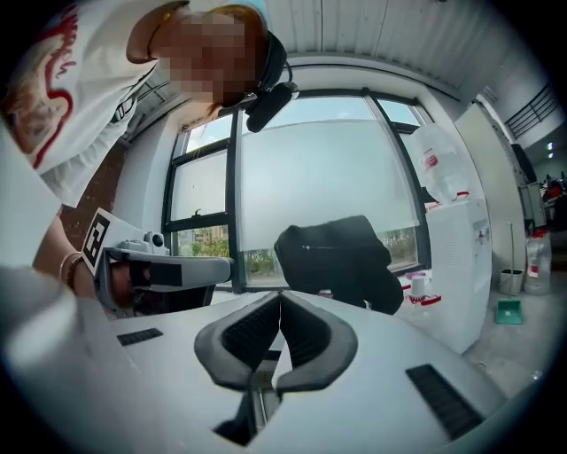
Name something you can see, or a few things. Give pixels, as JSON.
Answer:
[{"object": "water dispenser", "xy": [461, 267]}]

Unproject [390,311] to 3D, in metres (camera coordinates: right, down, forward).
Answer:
(0.392, 0.320, 0.358)

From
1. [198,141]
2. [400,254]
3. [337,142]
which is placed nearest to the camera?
[400,254]

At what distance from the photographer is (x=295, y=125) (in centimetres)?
124.8

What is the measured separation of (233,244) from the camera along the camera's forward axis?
3.500 feet

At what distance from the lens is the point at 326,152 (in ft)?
3.818

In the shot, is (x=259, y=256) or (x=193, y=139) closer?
(x=259, y=256)

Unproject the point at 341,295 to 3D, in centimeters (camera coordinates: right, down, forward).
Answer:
(22.6, 27.6, 45.7)

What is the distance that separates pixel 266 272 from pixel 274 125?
59.68 inches

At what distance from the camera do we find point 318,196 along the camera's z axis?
43.99 inches

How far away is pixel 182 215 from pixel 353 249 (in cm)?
153.9

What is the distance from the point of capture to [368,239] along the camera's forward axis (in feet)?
1.510

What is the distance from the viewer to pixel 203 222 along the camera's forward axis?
1134 millimetres

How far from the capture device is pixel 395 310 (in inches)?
13.86

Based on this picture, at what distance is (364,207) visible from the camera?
105.9cm

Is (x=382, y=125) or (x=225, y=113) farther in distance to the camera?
(x=225, y=113)

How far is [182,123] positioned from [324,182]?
221.3 centimetres

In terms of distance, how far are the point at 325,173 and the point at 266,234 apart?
76.2 centimetres
